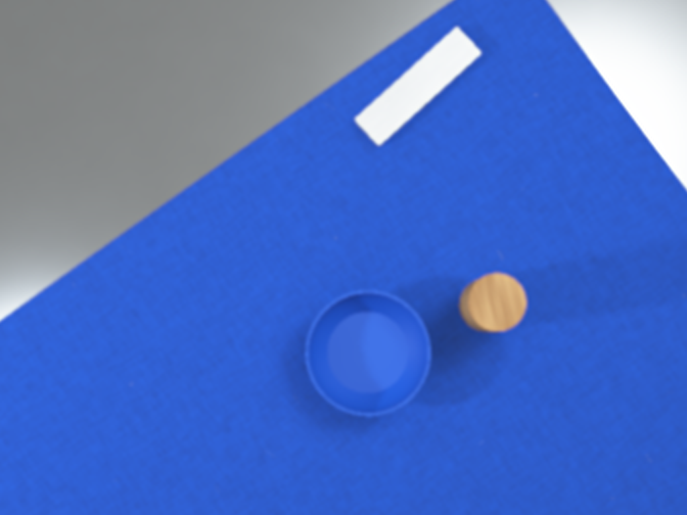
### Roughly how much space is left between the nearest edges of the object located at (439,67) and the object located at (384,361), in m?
Roughly 0.117 m

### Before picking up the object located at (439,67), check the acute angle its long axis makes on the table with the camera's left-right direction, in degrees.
Roughly 42°

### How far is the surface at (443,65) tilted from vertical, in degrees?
Roughly 89°

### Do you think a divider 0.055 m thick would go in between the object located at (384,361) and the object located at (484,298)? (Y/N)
N

